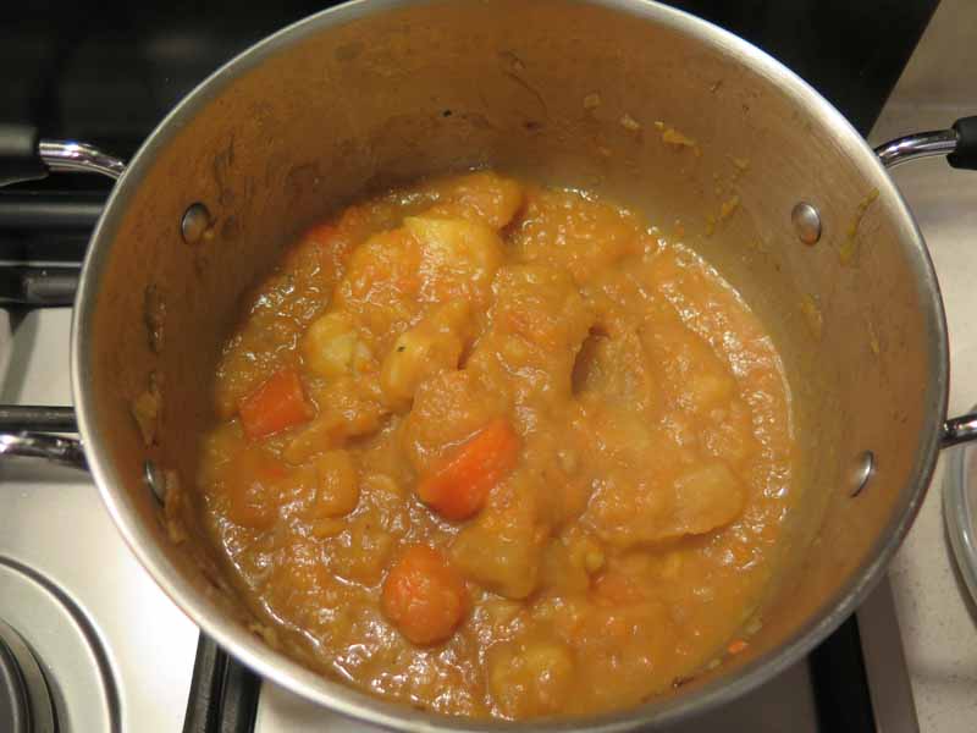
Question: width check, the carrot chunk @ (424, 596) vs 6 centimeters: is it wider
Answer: No

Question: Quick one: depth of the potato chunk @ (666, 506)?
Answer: 42.8 centimeters

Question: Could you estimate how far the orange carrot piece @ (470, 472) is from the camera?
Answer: 41.7 centimeters

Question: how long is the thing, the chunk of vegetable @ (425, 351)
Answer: 4.4 centimeters

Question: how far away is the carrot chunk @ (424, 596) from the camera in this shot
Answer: 40.5 centimeters

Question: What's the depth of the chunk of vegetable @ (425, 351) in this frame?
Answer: 42.8 centimeters

